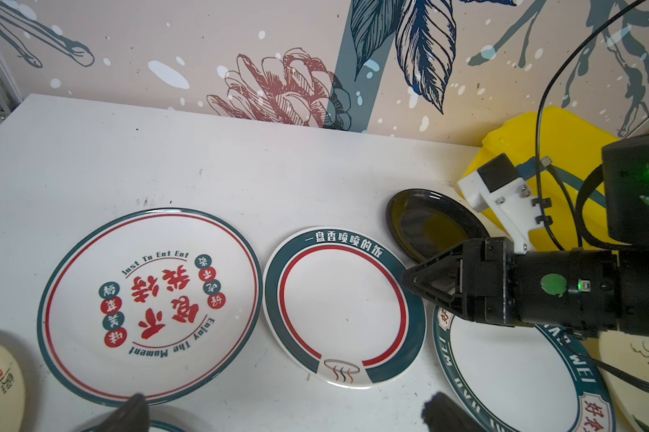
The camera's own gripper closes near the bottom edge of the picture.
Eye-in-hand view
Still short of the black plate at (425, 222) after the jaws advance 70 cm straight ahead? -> no
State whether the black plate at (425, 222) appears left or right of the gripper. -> right
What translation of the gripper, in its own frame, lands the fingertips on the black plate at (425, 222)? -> 21.0 cm to the right, 7.0 cm down, 32.1 cm forward
